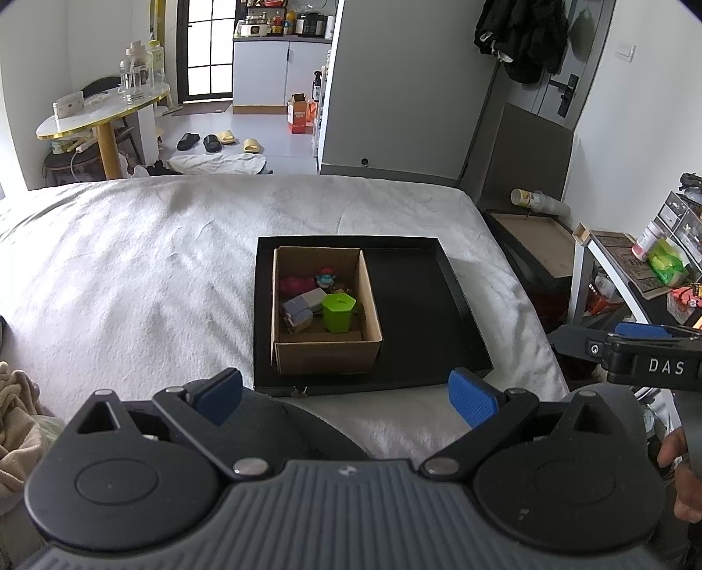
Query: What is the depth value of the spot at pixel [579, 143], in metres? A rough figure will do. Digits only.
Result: 0.99
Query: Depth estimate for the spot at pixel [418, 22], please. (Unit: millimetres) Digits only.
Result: 1296
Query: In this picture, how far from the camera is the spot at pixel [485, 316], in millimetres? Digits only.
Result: 666
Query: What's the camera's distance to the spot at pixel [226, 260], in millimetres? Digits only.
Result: 690
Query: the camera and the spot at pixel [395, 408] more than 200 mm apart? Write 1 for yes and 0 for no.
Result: 1
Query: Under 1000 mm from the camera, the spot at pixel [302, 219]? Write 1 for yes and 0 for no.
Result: 1
